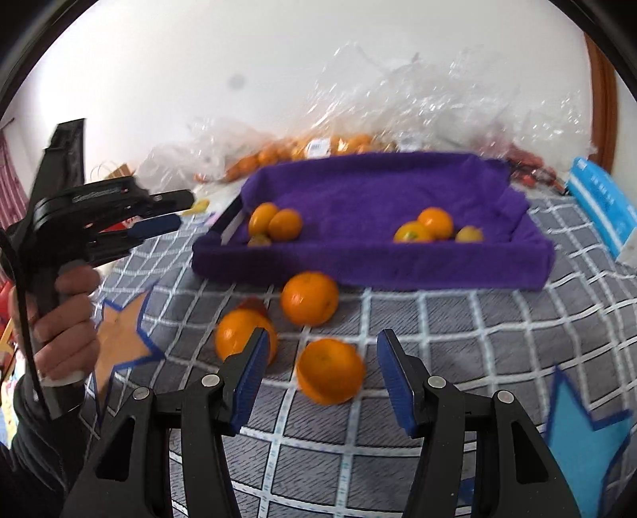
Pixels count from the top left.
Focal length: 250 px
<question>Do you think the spot at (390, 386) or the spot at (125, 317) is closer to the camera? Answer in a sentence.</question>
<answer>The spot at (390, 386) is closest.</answer>
<question>From the camera, how far is the spot at (141, 170)? [inches] Answer in a sentence.</question>
<answer>The camera is 17.9 inches from the spot at (141, 170).</answer>
<question>Guess how far the spot at (327, 177) is from the lens. [inches] Tell me briefly.</question>
<answer>Somewhere near 13.2 inches.</answer>
